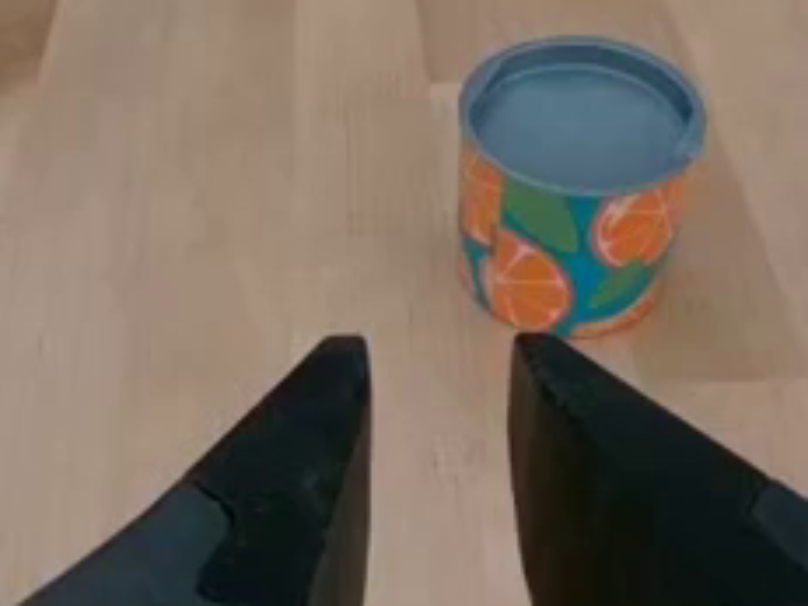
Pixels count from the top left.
Say the depth of the orange can at (578, 187).
=> The image puts the orange can at (578, 187) at a depth of 29.0 cm.
Can you estimate how wide the orange can at (578, 187) actually is?
=> Side to side, the width of the orange can at (578, 187) is about 5.6 cm.
how long the orange can at (578, 187) in real life
=> Measured along its longest side, the orange can at (578, 187) is about 8.3 cm.
